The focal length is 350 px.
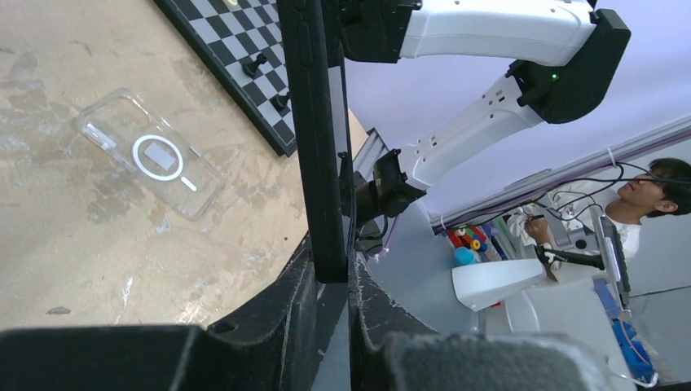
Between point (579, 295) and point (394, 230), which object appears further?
point (579, 295)

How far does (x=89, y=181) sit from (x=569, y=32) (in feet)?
1.535

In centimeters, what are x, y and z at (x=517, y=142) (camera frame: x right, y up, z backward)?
(37.1, 12.6, -77.5)

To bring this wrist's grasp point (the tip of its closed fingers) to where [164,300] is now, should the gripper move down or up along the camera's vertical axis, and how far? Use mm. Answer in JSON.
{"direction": "down", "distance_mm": 73}

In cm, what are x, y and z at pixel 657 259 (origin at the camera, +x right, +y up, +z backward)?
(219.7, -43.6, -248.3)

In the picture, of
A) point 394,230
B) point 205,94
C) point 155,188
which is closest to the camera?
point 155,188

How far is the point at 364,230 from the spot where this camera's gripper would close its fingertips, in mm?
482

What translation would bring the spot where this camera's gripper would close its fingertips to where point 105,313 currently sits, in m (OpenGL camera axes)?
(-0.199, -0.072, -0.143)

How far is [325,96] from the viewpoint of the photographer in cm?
10.1

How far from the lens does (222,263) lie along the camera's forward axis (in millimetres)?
398

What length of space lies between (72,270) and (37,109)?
15.0cm

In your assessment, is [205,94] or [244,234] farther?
[205,94]

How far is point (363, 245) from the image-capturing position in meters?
0.621

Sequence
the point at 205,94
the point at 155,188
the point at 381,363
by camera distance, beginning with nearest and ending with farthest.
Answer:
the point at 381,363
the point at 155,188
the point at 205,94

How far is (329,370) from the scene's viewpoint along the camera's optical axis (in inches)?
17.79

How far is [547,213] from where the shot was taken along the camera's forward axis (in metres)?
0.846

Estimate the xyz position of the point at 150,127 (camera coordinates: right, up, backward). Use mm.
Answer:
(-226, 80, -391)

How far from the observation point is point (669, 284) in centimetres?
253.9

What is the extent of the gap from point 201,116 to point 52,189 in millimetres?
200

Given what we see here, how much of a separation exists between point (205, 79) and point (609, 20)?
472mm

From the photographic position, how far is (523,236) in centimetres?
162.6

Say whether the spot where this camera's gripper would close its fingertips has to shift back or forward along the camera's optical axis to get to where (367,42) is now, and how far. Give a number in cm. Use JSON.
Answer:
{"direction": "forward", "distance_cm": 15.0}

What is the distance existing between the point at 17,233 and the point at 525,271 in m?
0.865

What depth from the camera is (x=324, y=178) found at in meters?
0.110

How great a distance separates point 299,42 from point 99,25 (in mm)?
430

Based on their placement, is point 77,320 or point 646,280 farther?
point 646,280

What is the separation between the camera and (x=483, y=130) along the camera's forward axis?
0.448 meters
